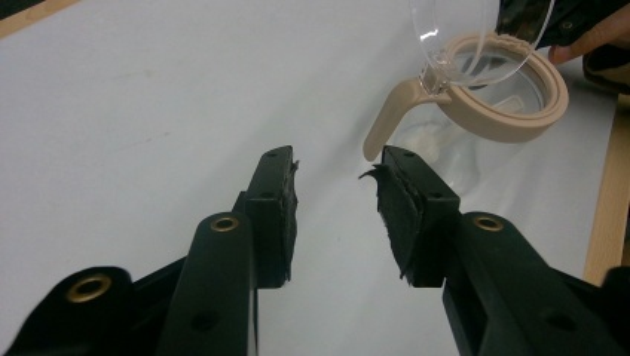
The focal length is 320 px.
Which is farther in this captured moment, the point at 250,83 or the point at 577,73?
the point at 577,73

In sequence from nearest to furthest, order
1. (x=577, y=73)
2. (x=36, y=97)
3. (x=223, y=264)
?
(x=223, y=264) → (x=36, y=97) → (x=577, y=73)

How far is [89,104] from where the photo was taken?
0.840 ft

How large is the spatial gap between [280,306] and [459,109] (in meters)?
0.16

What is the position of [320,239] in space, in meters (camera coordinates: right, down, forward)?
(0.003, 0.042, 0.223)

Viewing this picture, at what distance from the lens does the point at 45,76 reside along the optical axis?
0.870ft

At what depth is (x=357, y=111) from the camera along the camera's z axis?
0.946ft

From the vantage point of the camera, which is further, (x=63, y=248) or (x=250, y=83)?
(x=250, y=83)

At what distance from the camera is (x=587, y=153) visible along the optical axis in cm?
30.0

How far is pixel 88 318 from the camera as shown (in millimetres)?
53

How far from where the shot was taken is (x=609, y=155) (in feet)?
0.99

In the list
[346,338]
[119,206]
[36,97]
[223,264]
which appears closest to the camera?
[223,264]

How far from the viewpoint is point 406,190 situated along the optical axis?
88 mm

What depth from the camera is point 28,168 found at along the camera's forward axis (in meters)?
0.22

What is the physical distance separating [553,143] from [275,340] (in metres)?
0.30

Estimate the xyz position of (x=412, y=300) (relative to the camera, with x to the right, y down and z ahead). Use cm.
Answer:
(6.3, 8.0, 21.0)

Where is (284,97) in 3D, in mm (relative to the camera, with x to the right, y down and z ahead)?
(-27, -72, 286)

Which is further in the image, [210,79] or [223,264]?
[210,79]

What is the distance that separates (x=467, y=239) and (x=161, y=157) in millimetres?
228

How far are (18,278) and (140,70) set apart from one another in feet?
0.59

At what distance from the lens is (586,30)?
230 mm

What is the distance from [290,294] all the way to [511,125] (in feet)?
0.53
